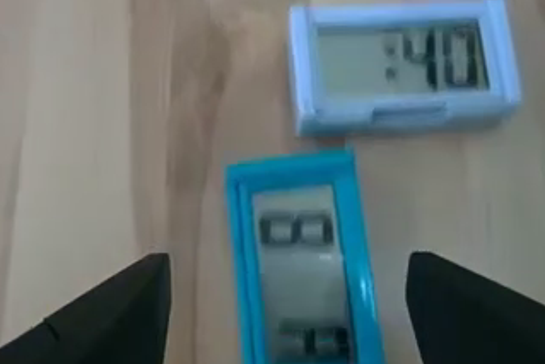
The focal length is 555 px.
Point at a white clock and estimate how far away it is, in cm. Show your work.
Location: (404, 64)
Edge pixels: (290, 73), (515, 57)
Apparent size = sqrt((515 - 290)^2 + (73 - 57)^2) = 226 px
Real size: about 6.2 cm
Depth = focal length * real size / apparent size = 555 * 6.2 / 226 = 15.2 cm
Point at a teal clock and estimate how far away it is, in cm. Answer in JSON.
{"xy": [306, 279], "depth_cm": 13.9}
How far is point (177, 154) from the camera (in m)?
0.162
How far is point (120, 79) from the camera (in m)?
0.168
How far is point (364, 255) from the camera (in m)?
0.138
